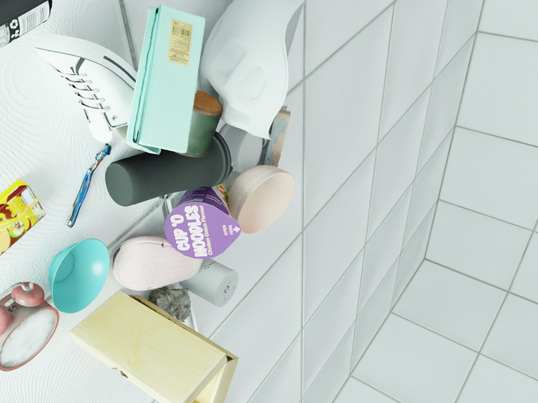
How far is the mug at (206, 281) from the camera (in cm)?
115.0
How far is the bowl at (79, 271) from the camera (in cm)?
82.5
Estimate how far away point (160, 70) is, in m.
0.67
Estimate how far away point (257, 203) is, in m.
1.03
